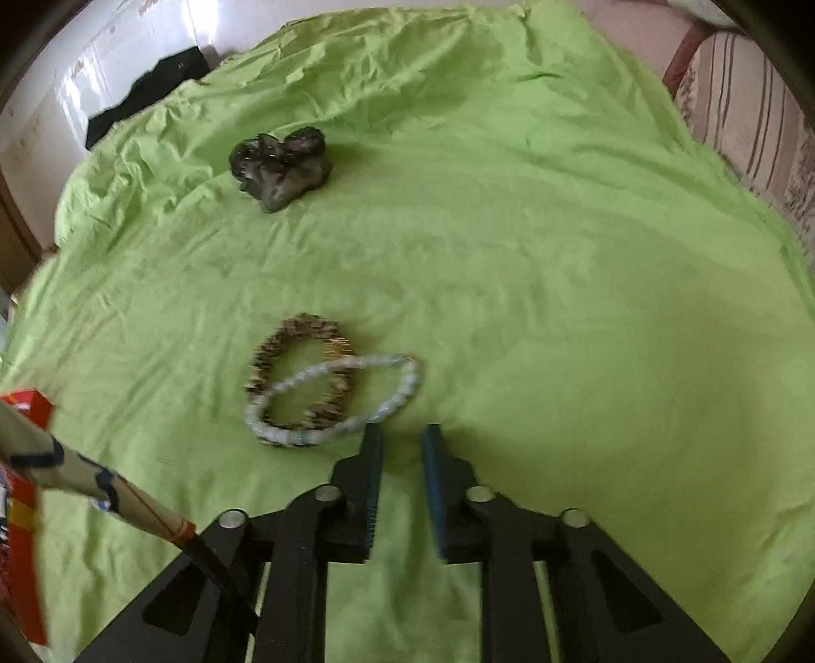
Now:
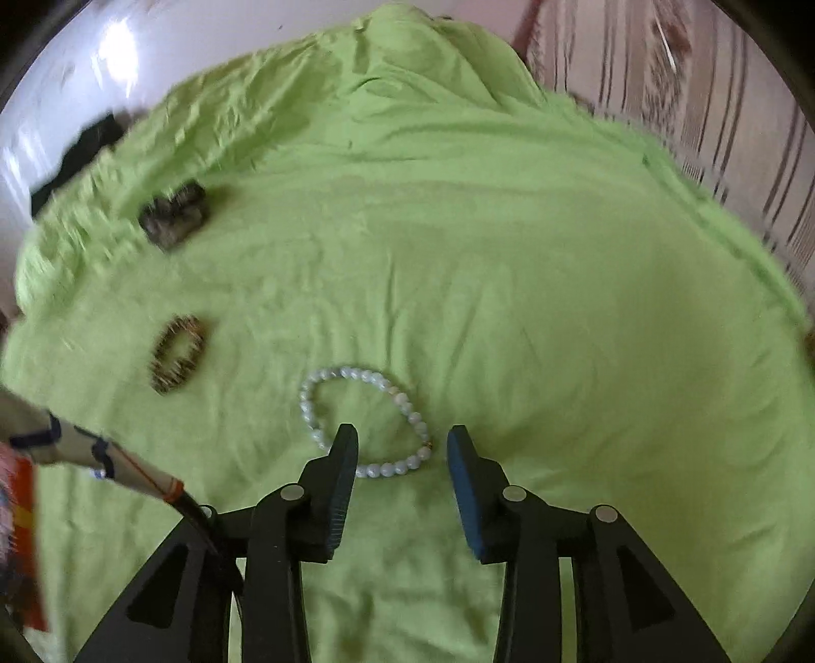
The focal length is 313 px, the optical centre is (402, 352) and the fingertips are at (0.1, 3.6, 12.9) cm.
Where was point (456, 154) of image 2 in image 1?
[653, 196]
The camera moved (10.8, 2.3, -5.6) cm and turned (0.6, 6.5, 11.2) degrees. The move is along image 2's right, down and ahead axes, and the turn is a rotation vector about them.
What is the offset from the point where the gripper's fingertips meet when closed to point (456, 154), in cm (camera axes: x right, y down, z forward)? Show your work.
In image 1: (653, 196)
Lens distortion: too large to triangulate
Depth ≈ 25.2 cm
Right of the camera ≈ 5.1 cm
Down from the camera ≈ -18.8 cm
Offset = (right, down, depth) − fingertips = (5.1, -18.8, 25.2) − (0.1, 3.6, 12.9) = (5.0, -22.4, 12.3) cm
Is that point where the fingertips would close? no
